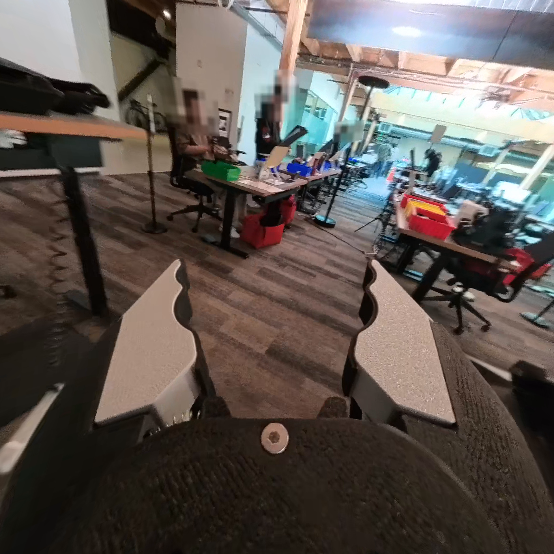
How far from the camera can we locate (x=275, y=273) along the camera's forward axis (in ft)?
7.480

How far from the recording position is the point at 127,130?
2.628 feet

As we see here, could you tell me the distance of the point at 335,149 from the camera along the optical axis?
13.876 ft

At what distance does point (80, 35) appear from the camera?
4707mm

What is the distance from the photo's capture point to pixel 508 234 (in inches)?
60.92

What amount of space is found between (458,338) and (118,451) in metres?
2.598

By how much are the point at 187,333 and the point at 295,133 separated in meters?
2.413

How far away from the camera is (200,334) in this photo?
4.820 feet

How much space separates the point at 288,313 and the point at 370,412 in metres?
1.763

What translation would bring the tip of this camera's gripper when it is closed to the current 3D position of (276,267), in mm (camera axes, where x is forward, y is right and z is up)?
(2245, -4, 89)

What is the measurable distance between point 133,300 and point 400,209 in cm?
246.2

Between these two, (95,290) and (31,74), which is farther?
(95,290)

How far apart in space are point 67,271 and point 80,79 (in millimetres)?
2961

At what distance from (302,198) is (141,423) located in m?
4.450

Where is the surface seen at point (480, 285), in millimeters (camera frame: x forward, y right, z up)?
(1930, 1688, -71)

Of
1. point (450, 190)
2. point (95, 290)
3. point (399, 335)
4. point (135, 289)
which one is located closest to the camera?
point (399, 335)

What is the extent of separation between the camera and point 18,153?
0.630 m

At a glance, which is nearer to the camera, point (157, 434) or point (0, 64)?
point (157, 434)

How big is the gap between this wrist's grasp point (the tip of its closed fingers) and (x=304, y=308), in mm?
1802

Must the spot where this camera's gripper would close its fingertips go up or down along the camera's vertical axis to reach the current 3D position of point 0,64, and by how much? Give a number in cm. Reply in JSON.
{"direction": "up", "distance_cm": 65.1}

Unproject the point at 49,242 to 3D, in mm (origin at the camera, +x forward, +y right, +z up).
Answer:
(1936, -1893, 287)

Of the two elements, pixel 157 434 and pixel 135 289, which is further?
pixel 135 289

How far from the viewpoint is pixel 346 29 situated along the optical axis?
10.681ft

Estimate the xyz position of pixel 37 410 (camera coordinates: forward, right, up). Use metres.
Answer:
(0.838, -0.864, -0.480)

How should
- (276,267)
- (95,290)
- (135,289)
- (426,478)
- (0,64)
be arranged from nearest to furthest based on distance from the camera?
1. (426,478)
2. (0,64)
3. (95,290)
4. (135,289)
5. (276,267)

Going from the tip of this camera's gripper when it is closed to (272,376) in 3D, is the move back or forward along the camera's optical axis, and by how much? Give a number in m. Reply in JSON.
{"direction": "forward", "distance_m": 1.176}

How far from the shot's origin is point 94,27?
4.879 meters
